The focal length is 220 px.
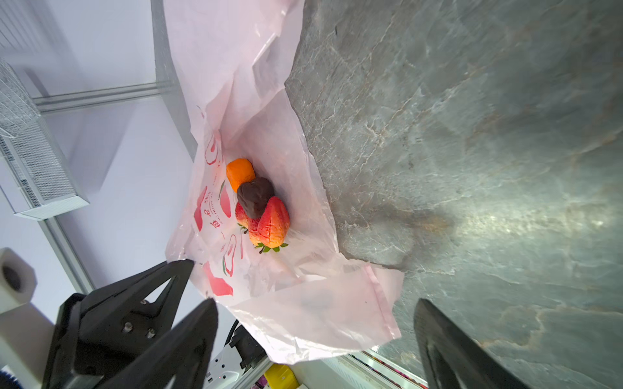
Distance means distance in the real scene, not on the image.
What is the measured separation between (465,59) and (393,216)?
0.121m

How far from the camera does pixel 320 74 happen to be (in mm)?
202

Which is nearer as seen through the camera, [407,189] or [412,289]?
[407,189]

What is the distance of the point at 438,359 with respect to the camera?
0.265 ft

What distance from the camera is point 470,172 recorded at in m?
0.142

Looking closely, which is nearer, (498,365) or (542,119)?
(498,365)

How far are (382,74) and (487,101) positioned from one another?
6.8cm

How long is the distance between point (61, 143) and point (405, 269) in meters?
0.943

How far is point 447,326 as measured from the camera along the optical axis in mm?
76

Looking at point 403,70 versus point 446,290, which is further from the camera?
point 446,290

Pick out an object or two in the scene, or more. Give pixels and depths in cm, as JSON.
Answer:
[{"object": "strawberry", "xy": [273, 222], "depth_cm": 32.9}]

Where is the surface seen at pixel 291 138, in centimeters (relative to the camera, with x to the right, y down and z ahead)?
(-2.9, -5.7, 27.1)

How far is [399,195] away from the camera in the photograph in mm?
188

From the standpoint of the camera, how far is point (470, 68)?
123 mm

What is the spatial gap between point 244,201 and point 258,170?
2.44 inches

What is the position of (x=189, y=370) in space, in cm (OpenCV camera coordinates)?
(-4.5, 6.2, 7.9)

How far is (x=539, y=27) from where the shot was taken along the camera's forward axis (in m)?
0.100

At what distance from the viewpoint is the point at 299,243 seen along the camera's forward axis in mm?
358
